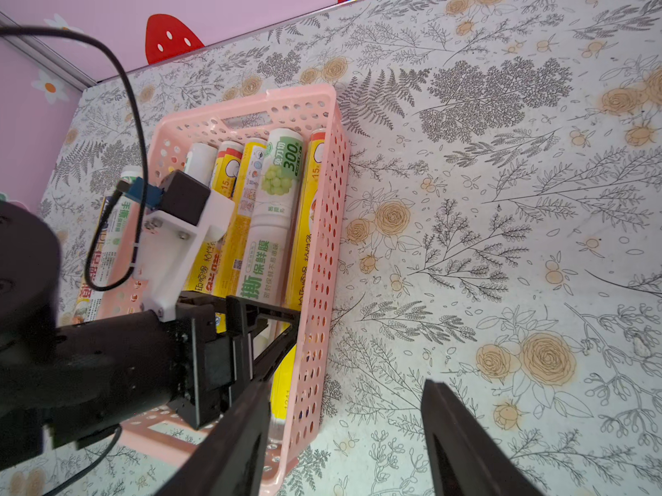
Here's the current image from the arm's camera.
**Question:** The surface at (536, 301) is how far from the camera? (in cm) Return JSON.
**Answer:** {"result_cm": 24.3}

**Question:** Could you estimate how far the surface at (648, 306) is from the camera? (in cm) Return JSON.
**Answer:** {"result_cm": 21.5}

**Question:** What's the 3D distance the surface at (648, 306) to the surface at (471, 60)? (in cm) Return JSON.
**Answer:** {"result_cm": 29.6}

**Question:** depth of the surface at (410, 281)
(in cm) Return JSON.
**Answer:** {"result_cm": 28.7}

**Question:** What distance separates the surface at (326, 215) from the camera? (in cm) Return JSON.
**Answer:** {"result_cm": 27.6}

